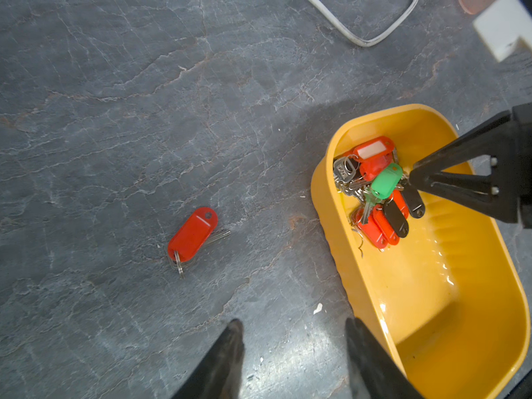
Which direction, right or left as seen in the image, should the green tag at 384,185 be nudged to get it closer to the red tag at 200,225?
Left
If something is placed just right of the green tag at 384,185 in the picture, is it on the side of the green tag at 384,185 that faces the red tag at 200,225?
No
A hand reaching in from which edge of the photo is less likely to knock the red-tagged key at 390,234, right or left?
Left
